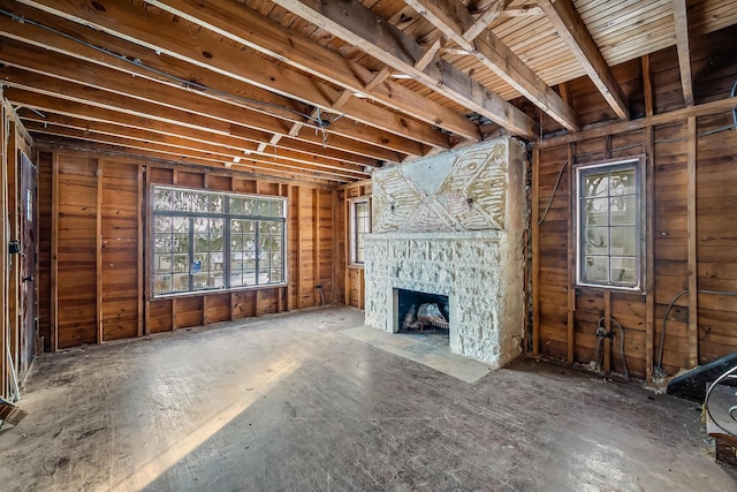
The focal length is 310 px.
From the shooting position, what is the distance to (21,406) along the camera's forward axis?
2.79m

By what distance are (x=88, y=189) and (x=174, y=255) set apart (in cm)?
144

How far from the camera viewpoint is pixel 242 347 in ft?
14.3

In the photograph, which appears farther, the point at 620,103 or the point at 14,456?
the point at 620,103

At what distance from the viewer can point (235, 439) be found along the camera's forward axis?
232 centimetres

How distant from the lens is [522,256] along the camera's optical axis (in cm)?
397

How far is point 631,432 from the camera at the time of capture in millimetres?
2377

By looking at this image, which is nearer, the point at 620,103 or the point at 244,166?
the point at 620,103

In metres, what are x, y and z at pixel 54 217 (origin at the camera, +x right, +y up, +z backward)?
(-4.20, 0.39, -4.19)

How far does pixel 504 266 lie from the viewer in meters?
3.69

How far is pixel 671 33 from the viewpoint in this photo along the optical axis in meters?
2.26

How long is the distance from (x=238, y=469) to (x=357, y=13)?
2933 mm

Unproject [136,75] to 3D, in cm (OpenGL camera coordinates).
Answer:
(-192, 141, -259)

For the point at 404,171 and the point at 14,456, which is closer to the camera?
the point at 14,456

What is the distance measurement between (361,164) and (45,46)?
3.76 meters

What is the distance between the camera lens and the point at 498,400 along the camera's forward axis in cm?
288

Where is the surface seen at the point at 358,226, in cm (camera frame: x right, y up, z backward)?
(-22, 44, -703)

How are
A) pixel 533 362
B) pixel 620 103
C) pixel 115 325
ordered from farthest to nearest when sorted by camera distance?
pixel 115 325, pixel 533 362, pixel 620 103

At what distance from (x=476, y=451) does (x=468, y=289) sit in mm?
2025

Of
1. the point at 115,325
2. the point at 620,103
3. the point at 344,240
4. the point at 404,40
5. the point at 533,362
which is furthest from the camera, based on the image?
the point at 344,240

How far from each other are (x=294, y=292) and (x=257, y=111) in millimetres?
4179

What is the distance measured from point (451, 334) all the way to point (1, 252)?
180 inches

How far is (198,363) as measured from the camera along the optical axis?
3789mm
